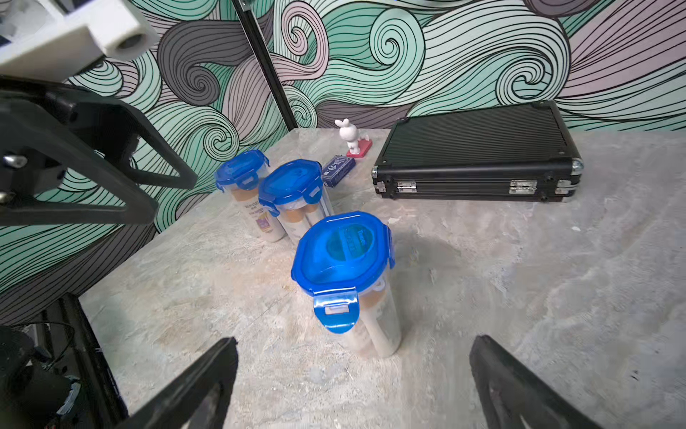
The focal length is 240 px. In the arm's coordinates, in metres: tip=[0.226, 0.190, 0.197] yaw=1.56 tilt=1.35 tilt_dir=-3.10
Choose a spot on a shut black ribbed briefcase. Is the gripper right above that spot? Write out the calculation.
Shut black ribbed briefcase: at (478, 148)
Going straight down, the gripper lands: below the picture
Gap right in the picture: about 0.183 m
Gap up in the picture: about 0.324 m
Picture right, in the arm's axes = (cos(yaw), sin(yaw)) = (cos(1.56), sin(1.56)) = (0.011, 1.000)
Picture up, in the arm's axes = (-sin(yaw), cos(yaw)) = (-1.000, 0.011)
Move = gap right * picture right + gap up * picture up = 0.183 * (0.011, 1.000) + 0.324 * (-1.000, 0.011) = (-0.322, 0.187) m
Target = tip + move = (0.226, 0.190) + (-0.322, 0.187) = (-0.096, 0.377) m
Length of the move = sqrt((-0.322)^2 + 0.187^2) = 0.372 m
Lined up (within 0.02 m)? 0.372 >= 0.02, so no
